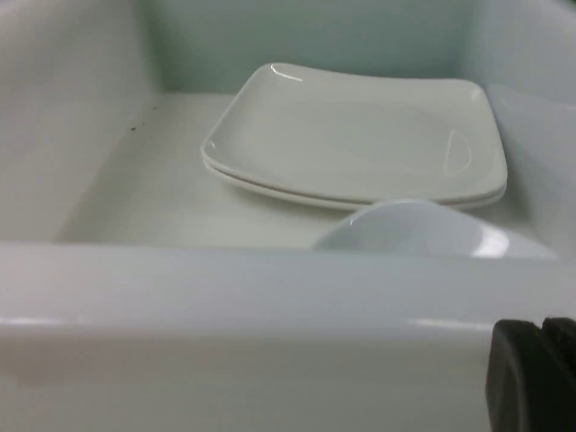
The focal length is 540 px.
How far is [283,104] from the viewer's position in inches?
20.86

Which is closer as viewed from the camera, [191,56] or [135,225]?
[135,225]

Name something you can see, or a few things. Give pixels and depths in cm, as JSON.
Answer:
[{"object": "plate", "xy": [359, 143], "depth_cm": 46.6}]

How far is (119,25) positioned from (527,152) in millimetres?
355

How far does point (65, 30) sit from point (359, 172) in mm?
233

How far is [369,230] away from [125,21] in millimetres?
317

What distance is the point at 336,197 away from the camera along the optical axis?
15.03 inches

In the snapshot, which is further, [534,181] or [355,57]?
[355,57]

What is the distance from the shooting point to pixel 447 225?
0.323m

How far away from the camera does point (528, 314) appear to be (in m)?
0.126

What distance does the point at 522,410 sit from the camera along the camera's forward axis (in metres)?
0.087

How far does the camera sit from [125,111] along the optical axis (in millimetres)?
499

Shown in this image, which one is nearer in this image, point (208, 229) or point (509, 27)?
point (208, 229)

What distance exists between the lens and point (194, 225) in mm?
387

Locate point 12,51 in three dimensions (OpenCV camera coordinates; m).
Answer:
(-0.162, -0.097, 0.334)

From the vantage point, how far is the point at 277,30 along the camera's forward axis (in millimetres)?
547

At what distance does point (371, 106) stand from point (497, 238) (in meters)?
0.254

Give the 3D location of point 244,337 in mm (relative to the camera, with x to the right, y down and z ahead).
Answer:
(-10, 29, 128)
